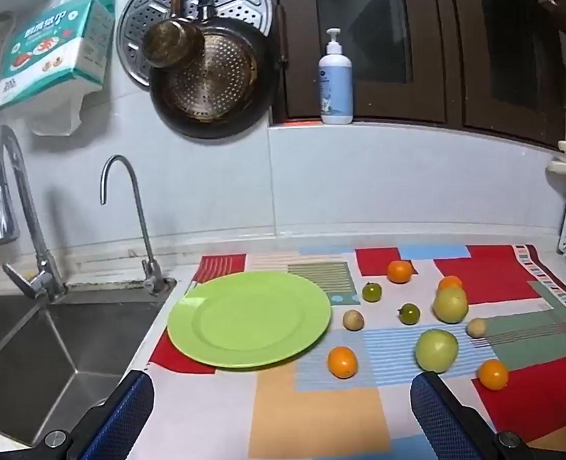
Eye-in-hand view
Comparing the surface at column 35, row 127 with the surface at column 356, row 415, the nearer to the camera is the surface at column 356, row 415.
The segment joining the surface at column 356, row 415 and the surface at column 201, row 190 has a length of 47.0 cm.
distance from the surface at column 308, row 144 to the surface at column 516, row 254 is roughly 49.9 cm
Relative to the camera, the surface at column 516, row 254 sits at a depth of 54.0 cm.
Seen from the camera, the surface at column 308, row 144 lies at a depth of 54.9 cm.
